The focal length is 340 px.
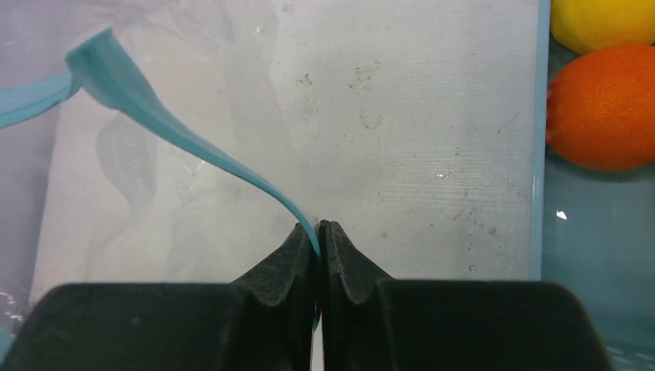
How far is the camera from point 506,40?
28.0 cm

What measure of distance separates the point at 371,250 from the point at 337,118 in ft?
0.45

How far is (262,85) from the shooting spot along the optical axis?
0.39 metres

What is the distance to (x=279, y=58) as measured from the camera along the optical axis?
1.273ft

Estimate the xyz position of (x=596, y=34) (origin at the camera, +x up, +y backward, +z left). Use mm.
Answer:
(96, -210, -173)

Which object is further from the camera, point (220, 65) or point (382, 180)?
point (220, 65)

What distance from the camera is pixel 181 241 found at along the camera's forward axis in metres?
0.42

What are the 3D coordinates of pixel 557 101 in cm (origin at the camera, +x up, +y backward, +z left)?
(5.3, -21.1, -14.8)

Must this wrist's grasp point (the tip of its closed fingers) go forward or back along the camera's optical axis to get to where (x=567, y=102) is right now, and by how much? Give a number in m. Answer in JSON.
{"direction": "forward", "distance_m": 0.055}

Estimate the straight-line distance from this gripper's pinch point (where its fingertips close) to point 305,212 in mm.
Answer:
202

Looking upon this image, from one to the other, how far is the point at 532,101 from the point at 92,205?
60.4cm

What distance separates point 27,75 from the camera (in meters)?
0.58

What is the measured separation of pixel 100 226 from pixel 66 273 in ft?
0.38

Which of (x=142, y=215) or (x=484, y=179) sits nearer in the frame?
(x=484, y=179)

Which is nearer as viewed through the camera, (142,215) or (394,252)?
(394,252)

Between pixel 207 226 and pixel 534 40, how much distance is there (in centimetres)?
38.2

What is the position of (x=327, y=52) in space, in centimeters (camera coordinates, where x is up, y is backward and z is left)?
(14.2, -35.9, -0.2)

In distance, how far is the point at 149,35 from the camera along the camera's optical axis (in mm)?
503

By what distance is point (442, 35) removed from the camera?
305 mm

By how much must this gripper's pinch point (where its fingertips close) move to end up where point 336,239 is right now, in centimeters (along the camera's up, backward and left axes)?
(0.0, 3.4, -0.7)

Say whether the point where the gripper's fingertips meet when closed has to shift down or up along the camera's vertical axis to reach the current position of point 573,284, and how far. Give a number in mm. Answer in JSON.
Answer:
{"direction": "down", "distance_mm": 54}

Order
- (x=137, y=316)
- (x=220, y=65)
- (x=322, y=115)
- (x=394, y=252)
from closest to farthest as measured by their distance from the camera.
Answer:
(x=137, y=316), (x=394, y=252), (x=322, y=115), (x=220, y=65)

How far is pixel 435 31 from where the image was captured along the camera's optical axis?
1.012ft

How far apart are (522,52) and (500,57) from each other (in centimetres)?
1.7

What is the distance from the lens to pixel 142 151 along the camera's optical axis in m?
0.48

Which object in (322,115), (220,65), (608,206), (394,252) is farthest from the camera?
(220,65)

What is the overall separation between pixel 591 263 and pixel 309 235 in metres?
0.23
